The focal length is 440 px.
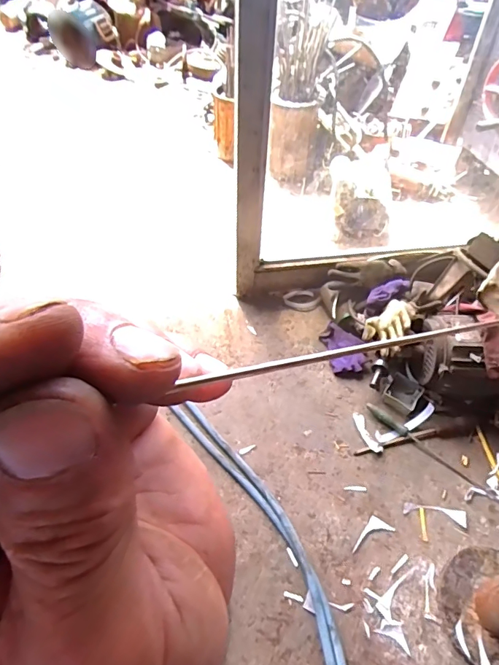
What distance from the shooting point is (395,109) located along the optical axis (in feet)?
5.241

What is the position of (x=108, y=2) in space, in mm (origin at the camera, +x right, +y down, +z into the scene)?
(-588, -1375, 1817)

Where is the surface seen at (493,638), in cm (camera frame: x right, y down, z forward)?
(40.7, 51.1, 72.8)

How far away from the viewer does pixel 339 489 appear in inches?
35.12

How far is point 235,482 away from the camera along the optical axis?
0.902 m

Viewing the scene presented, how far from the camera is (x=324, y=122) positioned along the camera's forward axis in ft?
4.638

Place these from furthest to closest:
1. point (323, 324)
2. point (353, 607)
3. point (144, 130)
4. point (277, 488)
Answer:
point (144, 130) > point (323, 324) > point (277, 488) > point (353, 607)

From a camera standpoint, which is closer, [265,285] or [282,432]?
[282,432]

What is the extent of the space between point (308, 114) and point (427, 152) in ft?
2.972

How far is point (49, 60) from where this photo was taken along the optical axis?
1.841 m

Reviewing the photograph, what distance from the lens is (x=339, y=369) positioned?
1030mm

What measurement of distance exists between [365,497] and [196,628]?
86.6 centimetres

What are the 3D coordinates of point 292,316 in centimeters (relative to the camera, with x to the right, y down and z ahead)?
(11.1, -4.3, 113.0)

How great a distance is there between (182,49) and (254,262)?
1383 millimetres

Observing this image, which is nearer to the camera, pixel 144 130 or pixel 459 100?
pixel 459 100

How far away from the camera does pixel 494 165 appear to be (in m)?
1.301

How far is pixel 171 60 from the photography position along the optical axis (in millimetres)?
1891

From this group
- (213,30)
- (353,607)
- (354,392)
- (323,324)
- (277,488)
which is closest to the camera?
(353,607)

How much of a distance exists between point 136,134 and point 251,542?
5.063 feet

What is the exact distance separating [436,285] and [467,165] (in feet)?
2.511

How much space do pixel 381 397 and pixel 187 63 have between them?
165.4 cm

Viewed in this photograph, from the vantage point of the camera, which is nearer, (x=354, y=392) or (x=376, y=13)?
(x=354, y=392)

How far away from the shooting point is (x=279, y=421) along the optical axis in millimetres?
974
